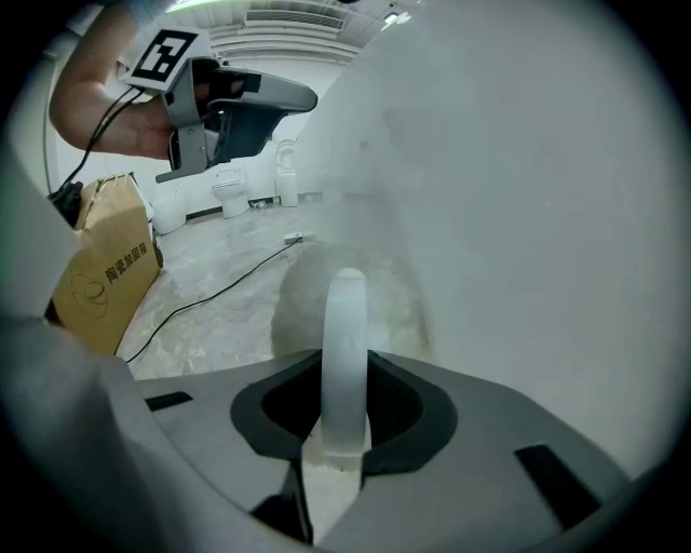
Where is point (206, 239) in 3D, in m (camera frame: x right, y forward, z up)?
(-1.224, 1.144, 0.286)

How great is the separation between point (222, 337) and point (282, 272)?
0.364 m

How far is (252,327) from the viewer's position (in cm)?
45.8

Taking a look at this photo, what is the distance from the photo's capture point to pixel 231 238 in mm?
1121

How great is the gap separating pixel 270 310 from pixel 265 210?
6.314 ft

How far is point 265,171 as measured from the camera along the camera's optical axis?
2199 mm

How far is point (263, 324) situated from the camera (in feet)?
1.550

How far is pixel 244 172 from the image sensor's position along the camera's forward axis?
69.83 inches

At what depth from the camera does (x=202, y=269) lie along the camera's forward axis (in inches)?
28.97

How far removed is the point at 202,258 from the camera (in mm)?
848

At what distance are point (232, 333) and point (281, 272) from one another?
0.335 meters

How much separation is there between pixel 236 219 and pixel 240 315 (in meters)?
1.635

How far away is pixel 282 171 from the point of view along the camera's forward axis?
1934mm

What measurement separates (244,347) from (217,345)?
0.098 m

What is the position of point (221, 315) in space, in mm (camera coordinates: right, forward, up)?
(-448, 486, -156)

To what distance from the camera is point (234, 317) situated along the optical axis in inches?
19.23

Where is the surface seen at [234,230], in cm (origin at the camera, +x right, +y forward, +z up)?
(-101.7, 127.6, 37.4)
